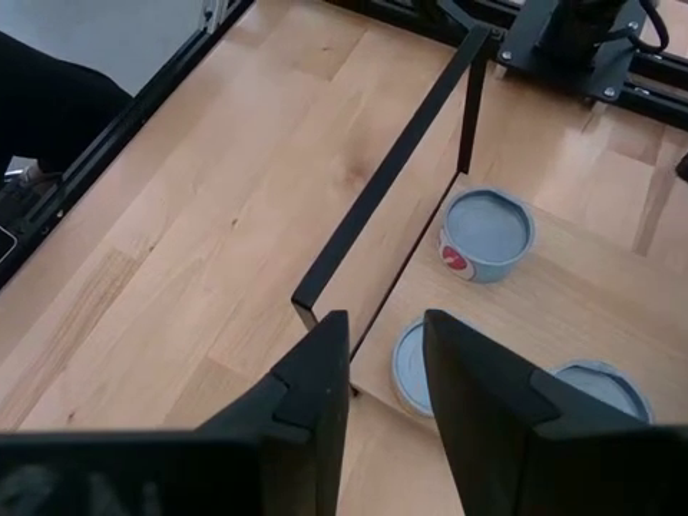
**How far is the point at (171, 231) from where the picture was taken, in centimetres? Reply in plain English.**
The point at (171, 231) appears at a camera distance of 40.9cm.

**Can you see whether the point at (364, 293) or the point at (320, 43) is farther from the camera? Reply in plain English.**
Measured from the camera, the farther of the point at (364, 293) and the point at (320, 43) is the point at (320, 43).

**Checking: how far is the point at (201, 328) from my camera right now, in centimetres? Reply in plain English.**
Relative to the camera, the point at (201, 328) sits at a depth of 37.2cm.

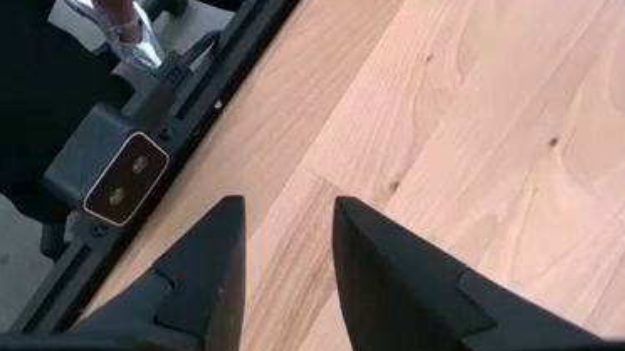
**How far is the point at (462, 303) from where the picture was taken, in centimetres? Reply in plain English.**
The point at (462, 303) appears at a camera distance of 6.6cm.

**Checking: how far is the point at (555, 311) from my camera right now, in centimetres? Reply in plain English.**
Relative to the camera, the point at (555, 311) sits at a depth of 25.1cm.

